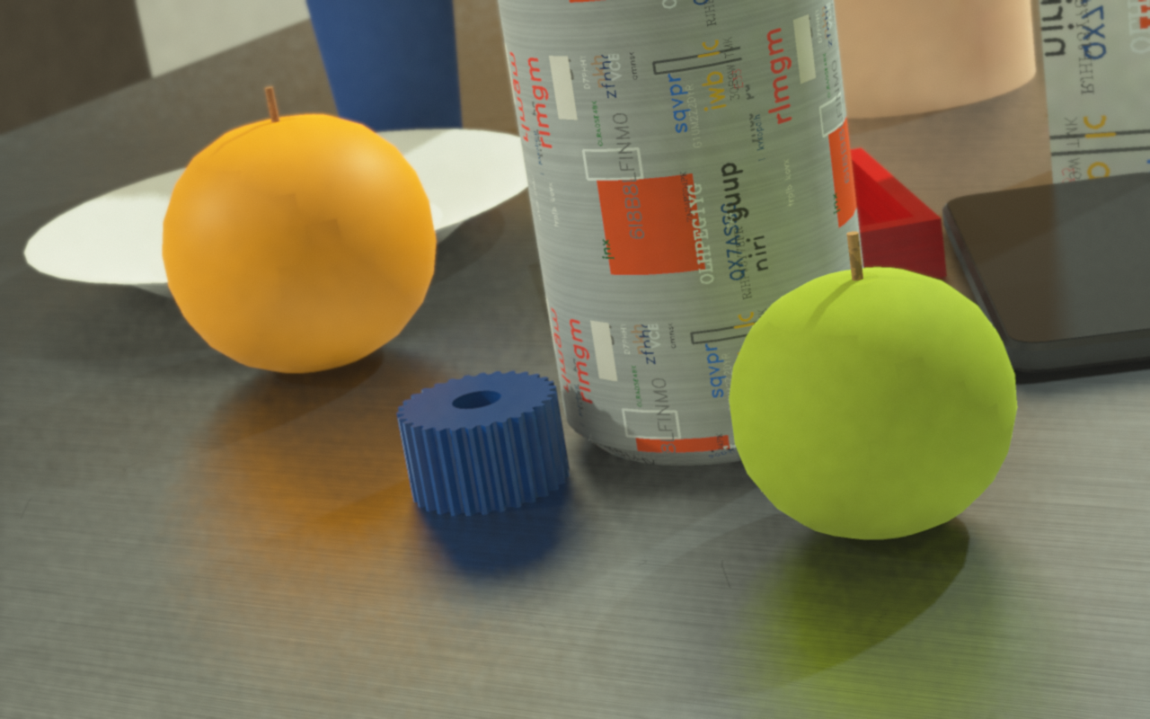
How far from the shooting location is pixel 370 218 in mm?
586

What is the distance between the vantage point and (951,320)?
1.407 ft

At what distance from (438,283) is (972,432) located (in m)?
0.29

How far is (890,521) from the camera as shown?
0.43 metres

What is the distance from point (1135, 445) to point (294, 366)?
0.24 metres

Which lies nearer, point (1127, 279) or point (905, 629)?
point (905, 629)

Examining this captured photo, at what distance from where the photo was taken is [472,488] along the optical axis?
1.629 ft

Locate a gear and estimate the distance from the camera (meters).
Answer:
(483,442), 0.493 meters

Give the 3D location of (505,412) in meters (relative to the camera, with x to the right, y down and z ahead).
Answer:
(-0.017, 0.013, 0.497)

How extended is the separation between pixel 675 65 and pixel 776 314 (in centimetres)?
6.5

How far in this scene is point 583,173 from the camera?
19.05 inches

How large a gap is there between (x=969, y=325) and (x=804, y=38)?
87mm

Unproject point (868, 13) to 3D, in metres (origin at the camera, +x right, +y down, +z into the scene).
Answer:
(0.113, -0.134, 0.802)

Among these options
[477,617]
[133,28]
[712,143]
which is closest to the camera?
[477,617]

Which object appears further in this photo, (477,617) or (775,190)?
(775,190)

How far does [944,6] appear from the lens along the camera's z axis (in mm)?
800

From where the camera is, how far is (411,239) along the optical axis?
59.7 centimetres

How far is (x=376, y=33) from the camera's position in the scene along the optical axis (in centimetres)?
84.0
